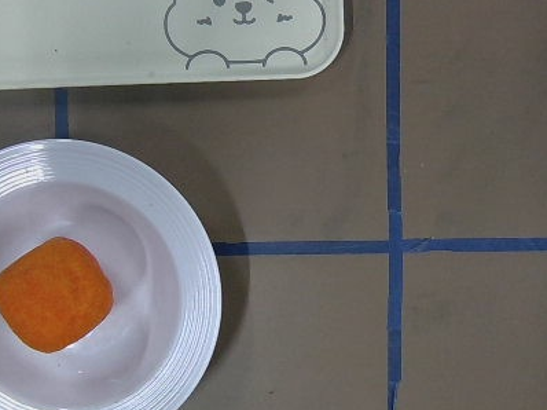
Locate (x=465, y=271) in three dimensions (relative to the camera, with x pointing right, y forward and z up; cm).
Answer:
(14.0, 45.8, -4.9)

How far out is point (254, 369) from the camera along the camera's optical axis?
1.559 ft

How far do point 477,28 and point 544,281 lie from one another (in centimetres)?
18.9

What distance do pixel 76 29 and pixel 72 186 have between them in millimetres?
113

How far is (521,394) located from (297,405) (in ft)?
0.55

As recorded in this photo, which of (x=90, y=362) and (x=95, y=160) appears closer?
(x=95, y=160)

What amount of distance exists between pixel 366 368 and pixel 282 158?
166mm

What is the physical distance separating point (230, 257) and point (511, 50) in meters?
0.25

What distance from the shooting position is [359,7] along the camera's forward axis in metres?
0.45

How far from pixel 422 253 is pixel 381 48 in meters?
0.15

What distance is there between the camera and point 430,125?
45.2 cm

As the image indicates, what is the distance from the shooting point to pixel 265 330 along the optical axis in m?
0.47

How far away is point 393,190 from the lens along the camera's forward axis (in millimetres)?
457

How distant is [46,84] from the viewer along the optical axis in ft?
1.54

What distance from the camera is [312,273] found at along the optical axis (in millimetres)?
466

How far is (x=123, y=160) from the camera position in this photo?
1.460ft

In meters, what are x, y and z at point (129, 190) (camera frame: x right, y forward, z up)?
(-0.100, 0.449, 0.010)

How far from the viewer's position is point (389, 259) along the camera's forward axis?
461mm

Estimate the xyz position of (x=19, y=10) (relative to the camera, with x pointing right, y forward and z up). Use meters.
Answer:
(-0.182, 0.465, 0.140)
